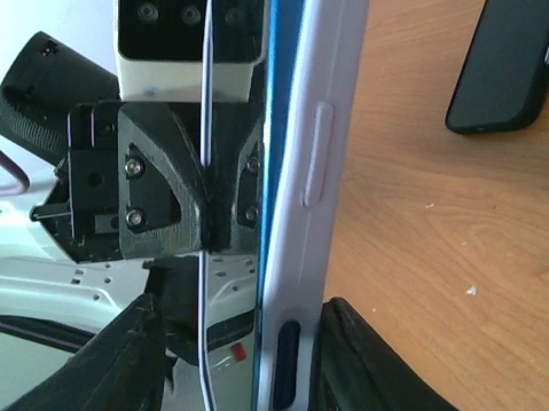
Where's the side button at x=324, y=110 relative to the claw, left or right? Right
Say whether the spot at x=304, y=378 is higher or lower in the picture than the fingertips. Lower
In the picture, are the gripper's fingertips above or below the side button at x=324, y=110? Below
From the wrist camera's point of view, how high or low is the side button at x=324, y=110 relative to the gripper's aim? Up by 48 mm
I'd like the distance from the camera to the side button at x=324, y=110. 69 mm
